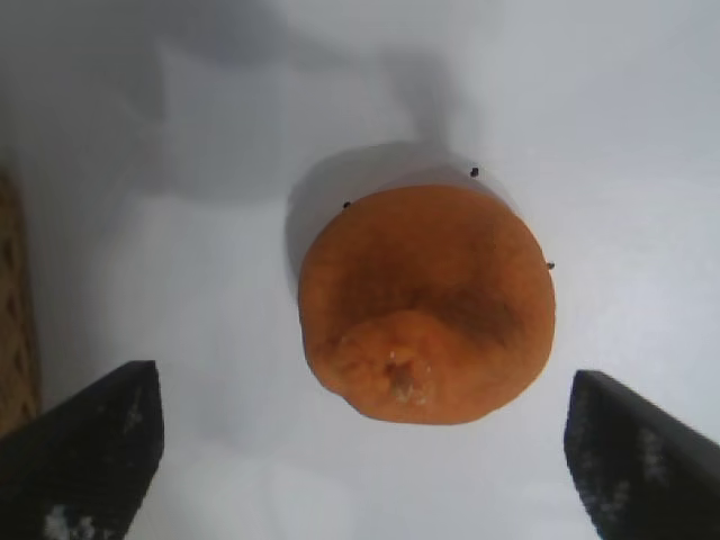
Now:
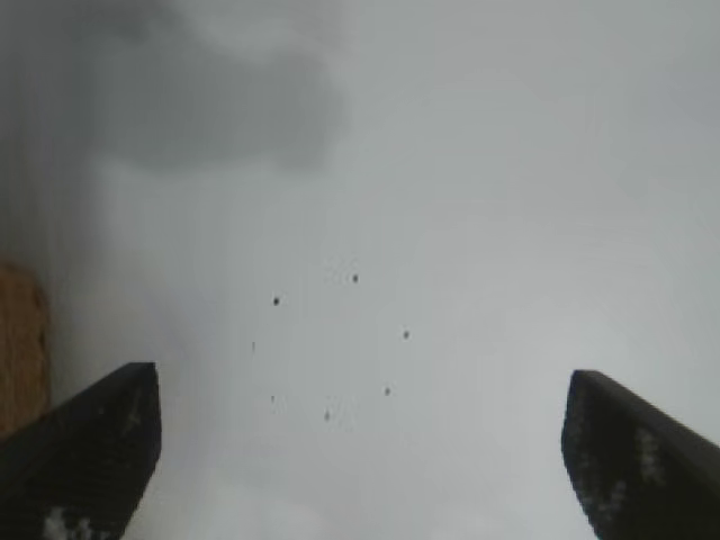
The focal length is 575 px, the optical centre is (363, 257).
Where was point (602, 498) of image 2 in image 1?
on the gripper
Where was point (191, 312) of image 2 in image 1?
[234, 198]
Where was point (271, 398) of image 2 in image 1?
hidden
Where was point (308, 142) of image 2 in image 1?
out of view
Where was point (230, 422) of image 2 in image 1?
[289, 352]
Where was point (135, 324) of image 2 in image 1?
[157, 214]
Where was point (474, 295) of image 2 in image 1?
[666, 178]
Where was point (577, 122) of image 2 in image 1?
out of view
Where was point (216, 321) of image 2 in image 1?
[269, 212]
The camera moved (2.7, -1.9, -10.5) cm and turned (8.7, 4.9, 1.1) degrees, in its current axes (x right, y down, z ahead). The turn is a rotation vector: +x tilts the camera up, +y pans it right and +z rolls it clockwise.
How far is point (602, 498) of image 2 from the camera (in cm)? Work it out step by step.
Same point in image 1: it moves with the camera, so can't triangulate
Depth by eye ≈ 10.6 cm
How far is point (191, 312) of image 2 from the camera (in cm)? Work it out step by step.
Same point in image 1: (234, 198)
Lens distortion: small
With the camera's turn undone = (234, 198) rotated by (-8.7, -4.9, -1.1) degrees = (181, 288)
Shift in y = 288 - 312 = -24 px
Pixels from centre = 288 - 257 = 31 px
Depth = (focal length * move down - pixels from centre * move ahead) / shift = (575 * (-1.9) - 31 * (-10.5)) / (-24) = (-1092.5 - (-325.5)) / (-24) = -767 / (-24) = 32.0 cm
